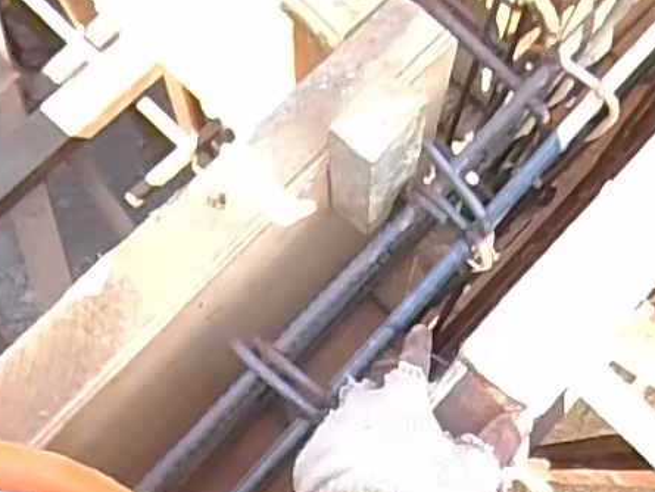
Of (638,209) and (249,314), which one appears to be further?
(638,209)

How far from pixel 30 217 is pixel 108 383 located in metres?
1.621

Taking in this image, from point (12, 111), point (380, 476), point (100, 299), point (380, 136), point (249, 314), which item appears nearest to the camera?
point (380, 476)

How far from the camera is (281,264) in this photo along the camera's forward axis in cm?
64.0

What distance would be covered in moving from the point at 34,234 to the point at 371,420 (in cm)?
174.3

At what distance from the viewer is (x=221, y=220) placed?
0.554 m

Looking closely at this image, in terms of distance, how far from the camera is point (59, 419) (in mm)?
520

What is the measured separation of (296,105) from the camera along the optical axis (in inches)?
22.93

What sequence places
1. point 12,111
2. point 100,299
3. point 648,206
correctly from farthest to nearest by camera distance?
point 648,206, point 12,111, point 100,299

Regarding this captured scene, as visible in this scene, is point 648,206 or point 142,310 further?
point 648,206

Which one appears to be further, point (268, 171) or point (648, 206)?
point (648, 206)

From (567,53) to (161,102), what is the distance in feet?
5.316

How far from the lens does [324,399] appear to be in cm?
55.0

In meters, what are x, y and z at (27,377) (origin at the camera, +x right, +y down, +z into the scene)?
(-0.192, 0.085, 0.531)

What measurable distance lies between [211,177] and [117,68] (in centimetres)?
163.5

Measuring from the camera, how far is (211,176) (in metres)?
0.565

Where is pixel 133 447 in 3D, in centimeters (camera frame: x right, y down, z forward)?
(-15.5, 16.1, 65.9)

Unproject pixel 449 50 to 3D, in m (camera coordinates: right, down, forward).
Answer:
(0.090, -0.144, 0.601)

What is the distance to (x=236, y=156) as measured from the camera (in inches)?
22.44

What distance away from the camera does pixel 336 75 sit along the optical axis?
1.930ft

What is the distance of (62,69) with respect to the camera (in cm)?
227.1

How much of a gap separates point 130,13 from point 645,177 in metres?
1.643

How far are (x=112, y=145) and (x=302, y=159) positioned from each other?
7.833 feet
